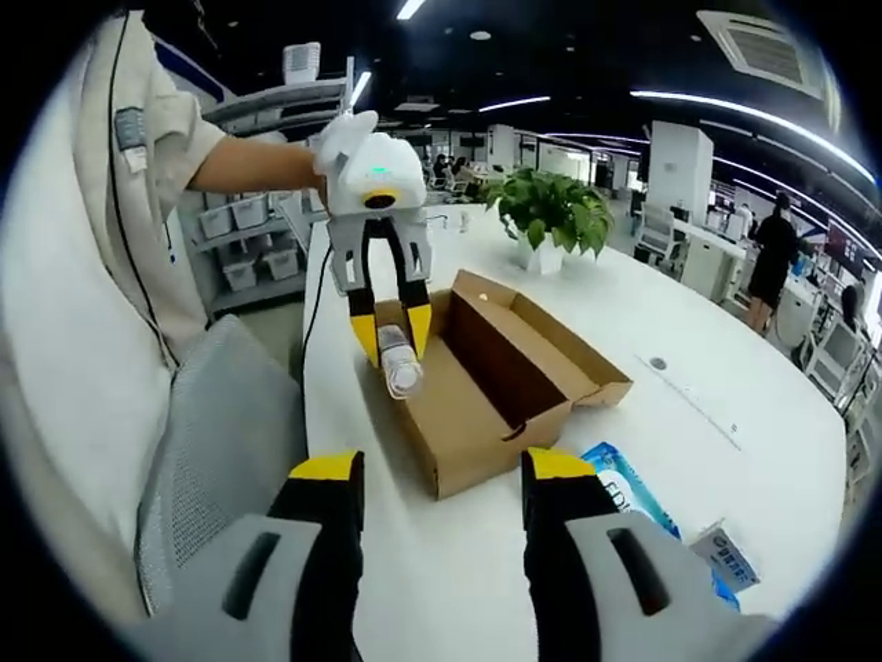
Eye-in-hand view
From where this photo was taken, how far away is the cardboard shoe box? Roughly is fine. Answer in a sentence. The camera's distance to the cardboard shoe box comes out to 15 inches.
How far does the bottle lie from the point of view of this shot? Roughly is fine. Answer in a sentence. From the viewpoint of this photo, the bottle is 8 inches away.
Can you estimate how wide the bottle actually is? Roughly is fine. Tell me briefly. The bottle measures 1 inch across.
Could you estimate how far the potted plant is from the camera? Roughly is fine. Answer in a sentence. The distance from the camera to the potted plant is 26 inches.
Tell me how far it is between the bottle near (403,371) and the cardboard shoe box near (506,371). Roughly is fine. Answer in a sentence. The distance separating the bottle near (403,371) and the cardboard shoe box near (506,371) is roughly 8 inches.
